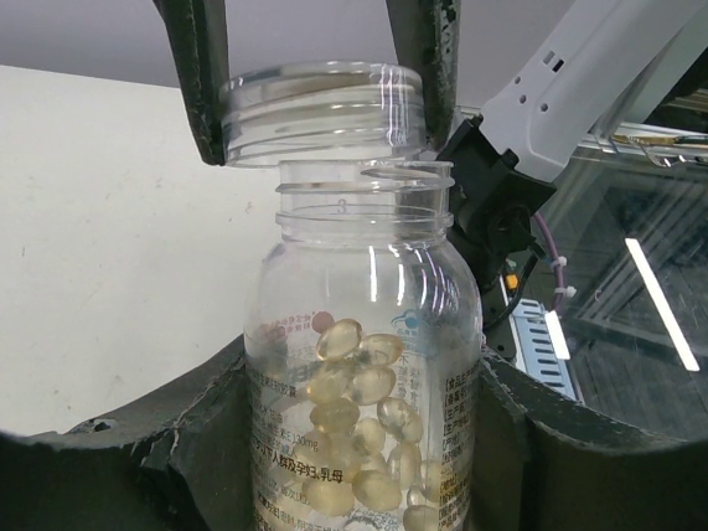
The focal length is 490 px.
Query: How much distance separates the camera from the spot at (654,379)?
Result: About 0.426 m.
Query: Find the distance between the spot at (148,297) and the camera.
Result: About 0.404 m.
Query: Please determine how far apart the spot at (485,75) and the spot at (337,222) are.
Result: About 0.644 m.
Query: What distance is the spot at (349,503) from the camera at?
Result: About 0.090 m.
